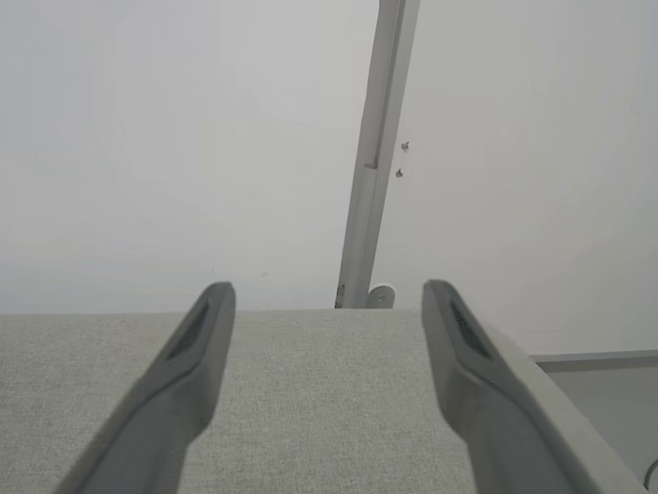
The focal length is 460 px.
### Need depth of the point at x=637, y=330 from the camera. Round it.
92 centimeters

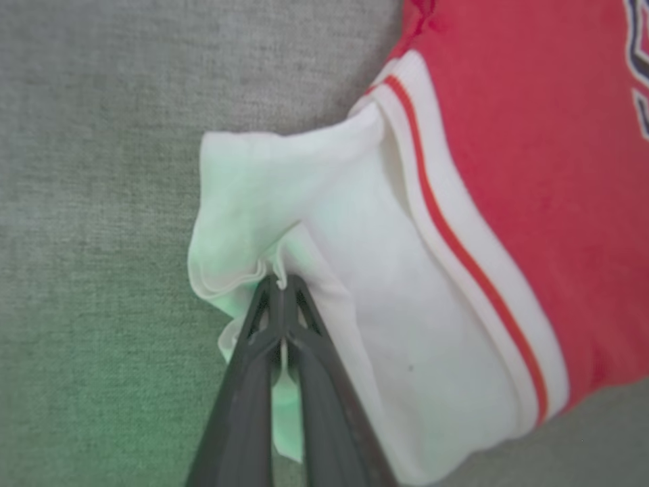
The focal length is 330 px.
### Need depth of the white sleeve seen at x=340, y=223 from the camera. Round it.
11 centimeters

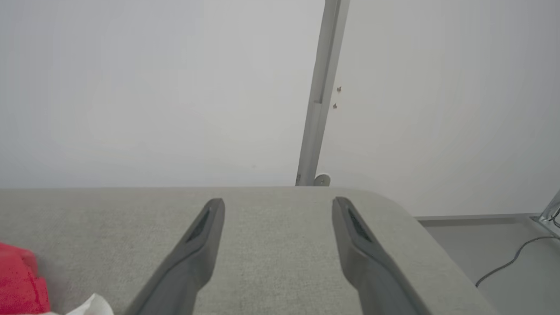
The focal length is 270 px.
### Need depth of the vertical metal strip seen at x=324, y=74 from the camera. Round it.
57 centimeters

